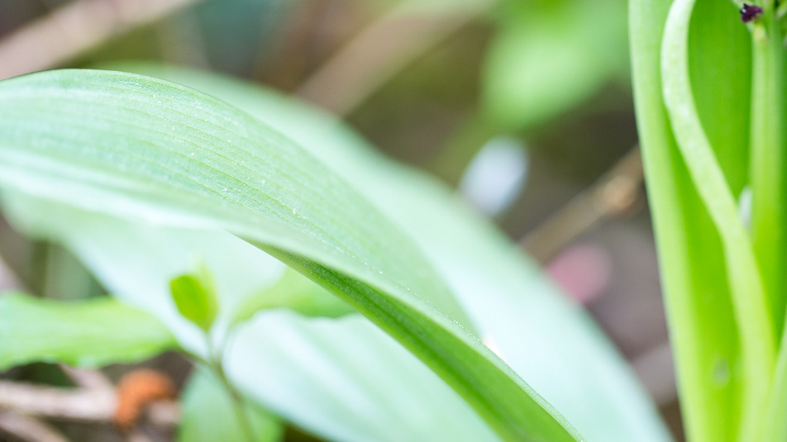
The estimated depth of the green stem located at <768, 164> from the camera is 24.3 cm.
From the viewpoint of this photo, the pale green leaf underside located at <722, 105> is 25.1 cm away.
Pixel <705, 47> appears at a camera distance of 24.8 cm.
